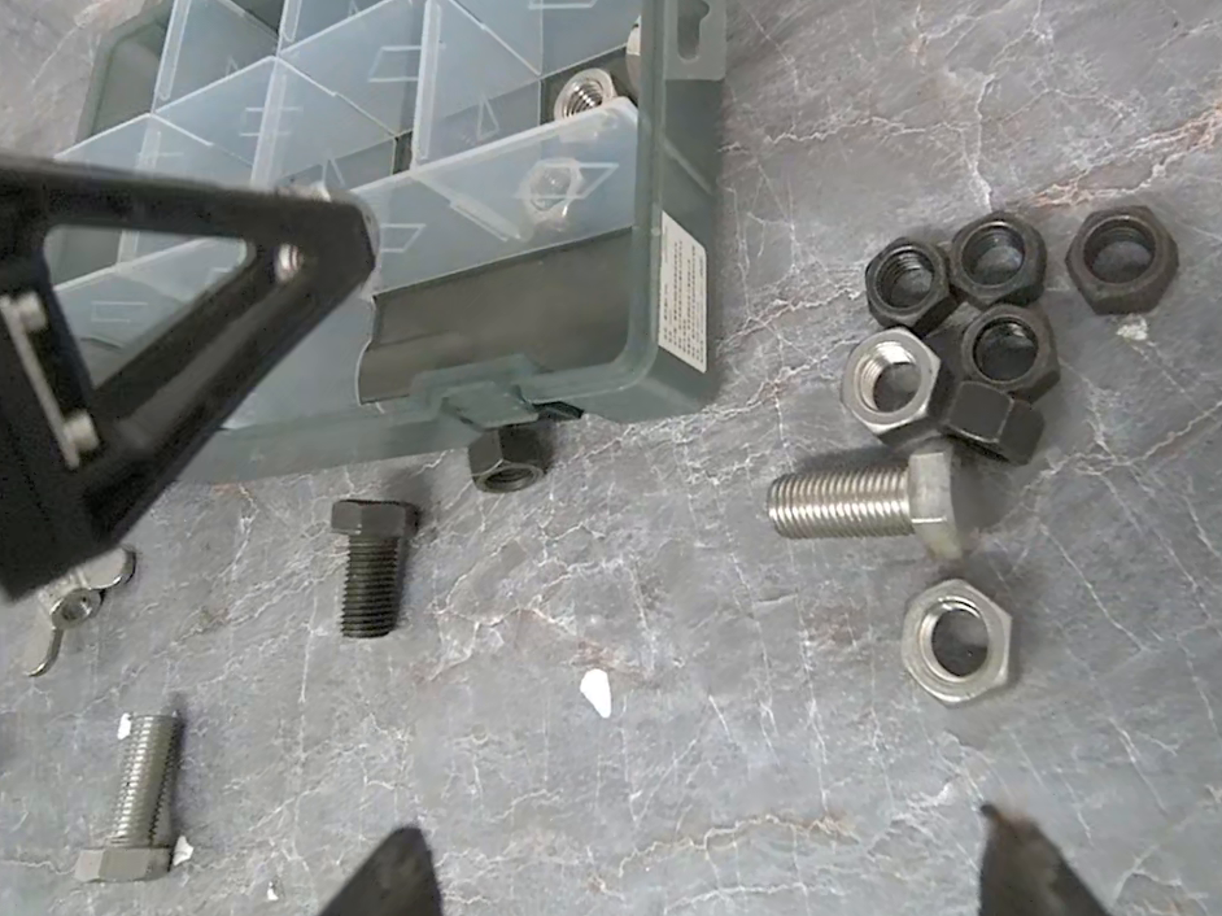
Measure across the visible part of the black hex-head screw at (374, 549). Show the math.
Physical span ~ 4.1 cm
Opposite edges: (374, 501), (374, 637)
Span in pixels = 637 - 501 = 136 px
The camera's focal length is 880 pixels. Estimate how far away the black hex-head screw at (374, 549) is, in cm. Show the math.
Distance from the camera = focal length * physical span / span in pixels = 880 * 4.1 / 136 = 26.5 cm
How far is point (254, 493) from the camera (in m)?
0.339
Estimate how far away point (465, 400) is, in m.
0.236
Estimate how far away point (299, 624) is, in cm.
30.8
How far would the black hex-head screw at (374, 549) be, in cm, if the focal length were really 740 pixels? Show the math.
Distance from the camera = focal length * physical span / span in pixels = 740 * 4.1 / 136 = 22.3 cm
